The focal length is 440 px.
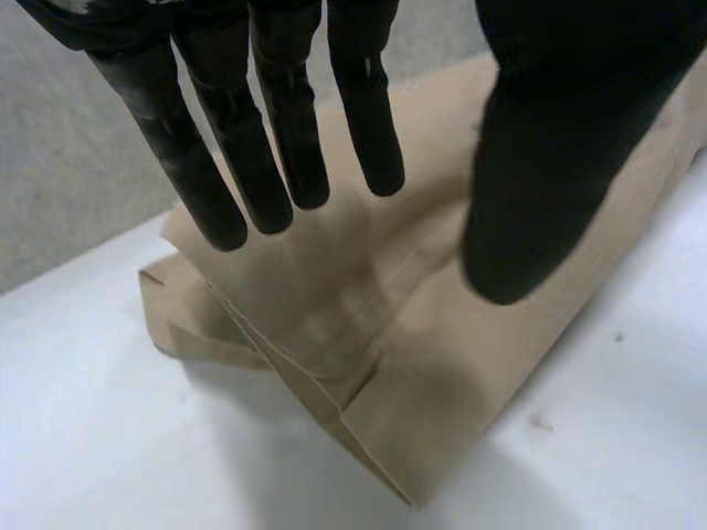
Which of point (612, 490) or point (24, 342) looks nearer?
point (612, 490)

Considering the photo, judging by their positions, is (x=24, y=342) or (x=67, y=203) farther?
(x=67, y=203)

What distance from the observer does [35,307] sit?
55.3cm

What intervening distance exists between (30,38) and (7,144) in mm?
143

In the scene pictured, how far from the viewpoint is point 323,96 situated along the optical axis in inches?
31.53

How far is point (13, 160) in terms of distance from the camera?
0.591 meters

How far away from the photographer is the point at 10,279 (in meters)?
0.623

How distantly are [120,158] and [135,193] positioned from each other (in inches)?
2.22

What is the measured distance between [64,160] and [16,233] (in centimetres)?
12.4

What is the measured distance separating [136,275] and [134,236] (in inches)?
5.61

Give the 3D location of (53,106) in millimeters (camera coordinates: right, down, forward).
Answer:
(-419, -226, 598)

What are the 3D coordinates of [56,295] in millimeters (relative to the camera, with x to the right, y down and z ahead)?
(-391, 35, 564)

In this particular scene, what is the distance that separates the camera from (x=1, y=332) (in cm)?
51.8

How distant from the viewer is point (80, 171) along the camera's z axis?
634 mm

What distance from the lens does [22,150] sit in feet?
1.945

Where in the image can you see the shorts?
(365, 332)

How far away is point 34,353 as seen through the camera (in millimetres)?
459
